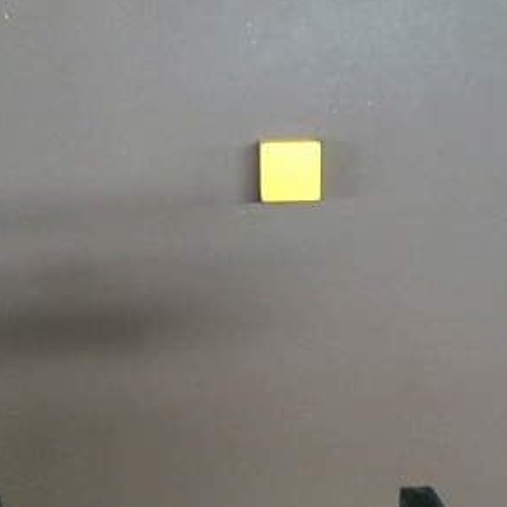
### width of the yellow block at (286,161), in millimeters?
52 millimeters

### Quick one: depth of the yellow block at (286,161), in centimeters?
59.5 centimeters

